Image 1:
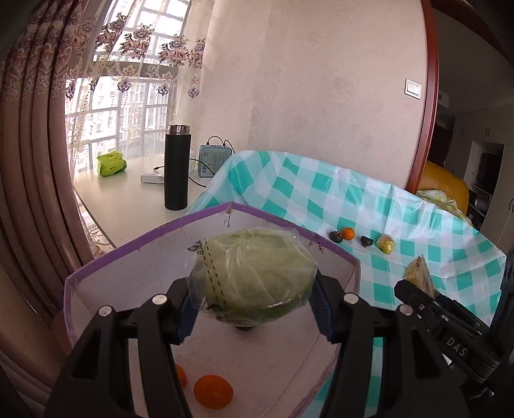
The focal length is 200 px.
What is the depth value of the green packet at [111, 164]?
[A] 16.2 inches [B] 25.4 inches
B

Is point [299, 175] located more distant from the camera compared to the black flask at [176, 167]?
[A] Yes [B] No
A

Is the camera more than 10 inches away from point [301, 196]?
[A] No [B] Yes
B

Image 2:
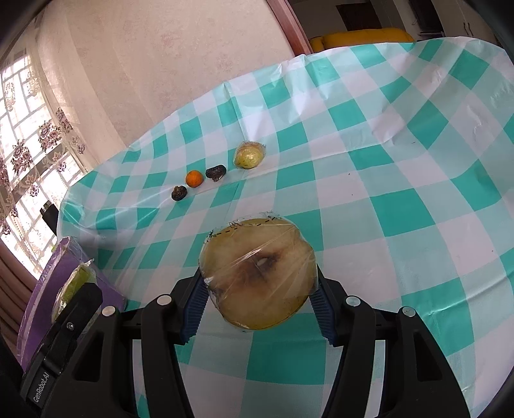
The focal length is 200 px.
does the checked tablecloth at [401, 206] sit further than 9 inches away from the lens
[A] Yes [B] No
B

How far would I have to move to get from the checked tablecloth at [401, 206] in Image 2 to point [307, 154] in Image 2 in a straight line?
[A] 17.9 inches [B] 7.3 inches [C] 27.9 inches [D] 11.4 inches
B

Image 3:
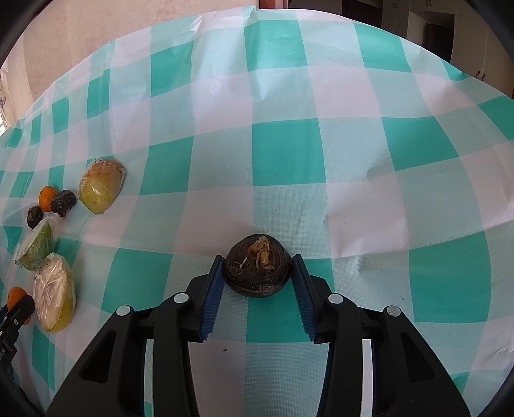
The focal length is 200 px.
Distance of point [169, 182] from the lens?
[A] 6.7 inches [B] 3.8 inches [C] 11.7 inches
A

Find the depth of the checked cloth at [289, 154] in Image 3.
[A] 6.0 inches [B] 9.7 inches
A

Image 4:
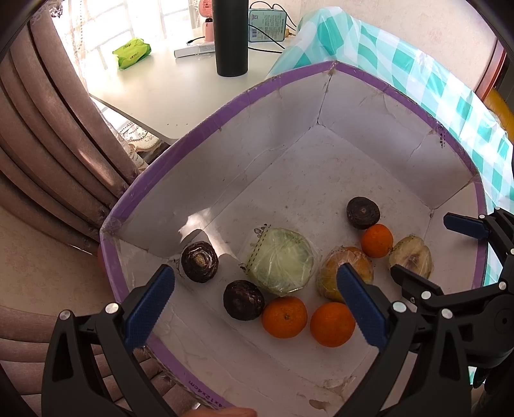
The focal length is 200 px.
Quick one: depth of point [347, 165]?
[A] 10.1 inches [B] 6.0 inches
A

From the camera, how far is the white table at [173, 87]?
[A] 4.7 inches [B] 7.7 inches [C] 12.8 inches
C

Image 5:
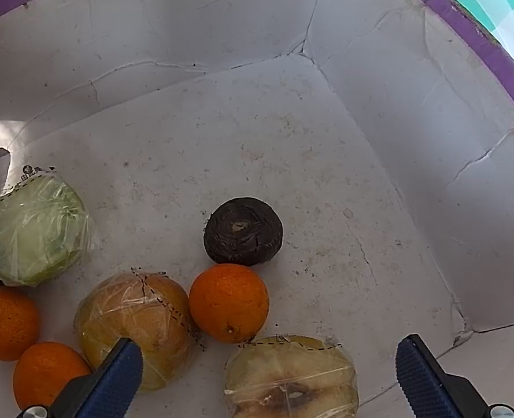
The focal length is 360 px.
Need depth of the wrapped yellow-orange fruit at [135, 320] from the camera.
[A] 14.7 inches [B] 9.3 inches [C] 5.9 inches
C

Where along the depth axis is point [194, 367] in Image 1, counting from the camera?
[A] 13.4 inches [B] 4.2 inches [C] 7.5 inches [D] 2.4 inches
C

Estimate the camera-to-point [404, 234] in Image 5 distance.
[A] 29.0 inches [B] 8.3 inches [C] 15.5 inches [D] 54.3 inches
B

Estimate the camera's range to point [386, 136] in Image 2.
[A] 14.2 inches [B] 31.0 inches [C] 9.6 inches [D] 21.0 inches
C

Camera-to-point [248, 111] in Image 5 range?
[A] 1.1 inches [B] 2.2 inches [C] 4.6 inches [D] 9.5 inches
D

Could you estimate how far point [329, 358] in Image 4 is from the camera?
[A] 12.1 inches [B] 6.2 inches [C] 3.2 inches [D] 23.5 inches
B

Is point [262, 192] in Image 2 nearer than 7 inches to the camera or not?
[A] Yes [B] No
B

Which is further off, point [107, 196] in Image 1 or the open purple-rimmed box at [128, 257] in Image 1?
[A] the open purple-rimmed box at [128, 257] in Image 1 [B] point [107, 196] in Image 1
B

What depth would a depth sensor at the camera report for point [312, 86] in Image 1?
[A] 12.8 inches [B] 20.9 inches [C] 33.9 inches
C

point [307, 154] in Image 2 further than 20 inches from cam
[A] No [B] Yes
A

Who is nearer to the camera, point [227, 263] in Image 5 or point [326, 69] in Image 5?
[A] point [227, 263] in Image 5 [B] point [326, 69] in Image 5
A

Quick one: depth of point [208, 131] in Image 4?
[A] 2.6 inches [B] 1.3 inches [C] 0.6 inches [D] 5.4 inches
D

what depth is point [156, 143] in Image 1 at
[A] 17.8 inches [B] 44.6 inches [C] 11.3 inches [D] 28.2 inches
B

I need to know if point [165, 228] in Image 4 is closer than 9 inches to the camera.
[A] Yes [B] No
A

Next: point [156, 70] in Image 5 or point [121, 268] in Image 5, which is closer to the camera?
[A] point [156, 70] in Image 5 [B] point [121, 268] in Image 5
B

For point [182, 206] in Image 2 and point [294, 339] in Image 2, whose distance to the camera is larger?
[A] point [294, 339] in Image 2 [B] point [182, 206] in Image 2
B

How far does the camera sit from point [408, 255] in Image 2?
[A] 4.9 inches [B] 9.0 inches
A

